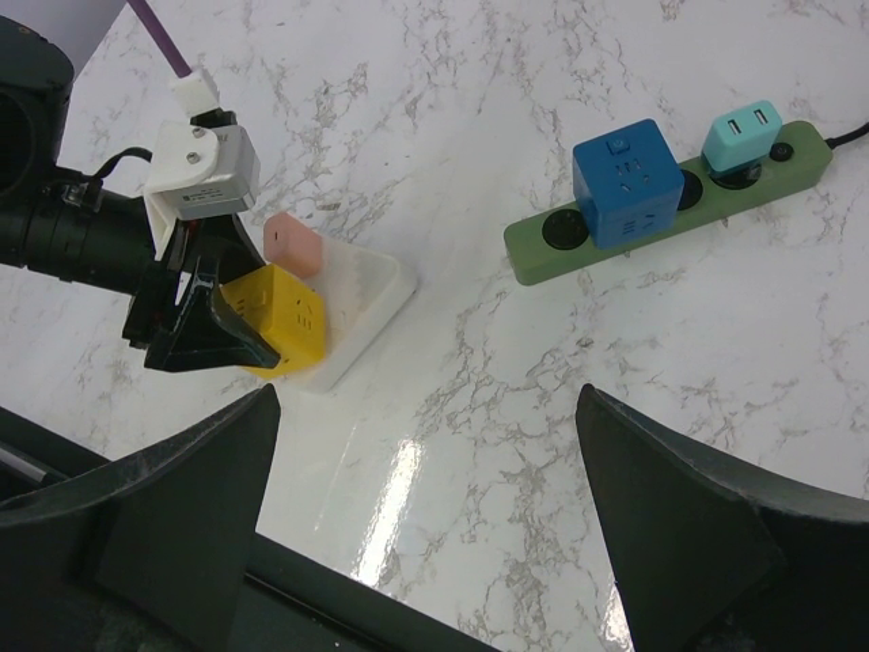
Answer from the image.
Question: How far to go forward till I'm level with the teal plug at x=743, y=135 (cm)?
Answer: 25.1

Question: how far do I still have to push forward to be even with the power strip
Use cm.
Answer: 27.2

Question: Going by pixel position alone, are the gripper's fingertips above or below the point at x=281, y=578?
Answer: above

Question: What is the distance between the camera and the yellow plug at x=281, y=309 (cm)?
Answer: 37.3

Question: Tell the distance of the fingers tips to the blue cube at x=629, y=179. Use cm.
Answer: 27.4

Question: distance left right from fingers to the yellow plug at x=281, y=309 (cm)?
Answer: left 10.3

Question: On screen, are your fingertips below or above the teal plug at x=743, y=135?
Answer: below

